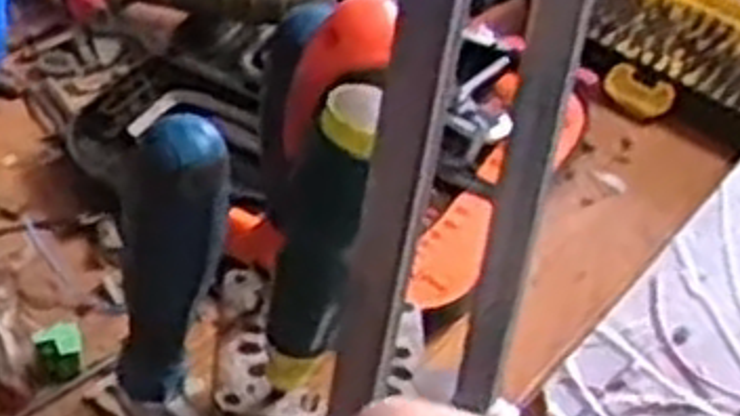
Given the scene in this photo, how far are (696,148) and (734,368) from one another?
0.843 metres

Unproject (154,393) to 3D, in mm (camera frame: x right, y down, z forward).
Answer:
(-73, 63, 456)

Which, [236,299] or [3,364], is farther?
[3,364]

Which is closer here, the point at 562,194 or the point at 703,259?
the point at 562,194

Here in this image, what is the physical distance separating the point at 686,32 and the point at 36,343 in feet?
1.285

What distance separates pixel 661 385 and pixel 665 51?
789 millimetres

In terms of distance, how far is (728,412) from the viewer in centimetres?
143.3

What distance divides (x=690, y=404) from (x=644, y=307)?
13.5cm

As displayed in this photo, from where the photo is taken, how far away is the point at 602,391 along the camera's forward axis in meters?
1.450

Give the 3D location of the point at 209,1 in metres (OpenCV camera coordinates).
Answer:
(-0.082, -0.105, 0.689)

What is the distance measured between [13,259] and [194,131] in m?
0.217

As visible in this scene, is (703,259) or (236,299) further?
(703,259)

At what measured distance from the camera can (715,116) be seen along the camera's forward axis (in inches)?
27.82

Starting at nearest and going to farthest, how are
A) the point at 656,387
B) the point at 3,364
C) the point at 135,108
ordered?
the point at 3,364
the point at 135,108
the point at 656,387

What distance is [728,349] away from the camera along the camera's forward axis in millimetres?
1510

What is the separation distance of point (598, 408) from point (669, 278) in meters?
0.202

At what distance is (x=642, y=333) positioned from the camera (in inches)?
59.73

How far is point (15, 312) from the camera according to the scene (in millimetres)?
578

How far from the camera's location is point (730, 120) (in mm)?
703

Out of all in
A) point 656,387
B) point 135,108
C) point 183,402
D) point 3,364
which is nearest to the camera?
point 183,402

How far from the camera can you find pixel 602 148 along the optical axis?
2.281 feet

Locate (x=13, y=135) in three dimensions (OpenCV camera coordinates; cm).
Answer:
(-17.6, -3.6, 66.4)

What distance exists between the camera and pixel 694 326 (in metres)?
1.529
